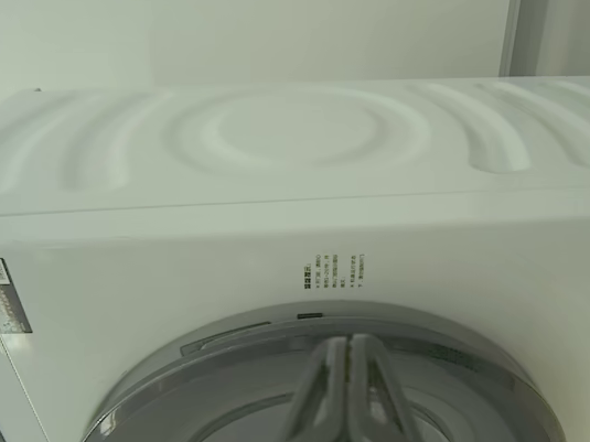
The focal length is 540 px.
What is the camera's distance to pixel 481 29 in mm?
779

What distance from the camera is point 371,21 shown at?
771 millimetres

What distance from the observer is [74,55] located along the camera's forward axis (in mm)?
782

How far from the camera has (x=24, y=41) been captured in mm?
778

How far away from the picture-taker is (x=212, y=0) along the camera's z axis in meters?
0.76

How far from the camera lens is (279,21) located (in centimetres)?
76.9

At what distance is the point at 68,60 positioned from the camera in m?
0.79
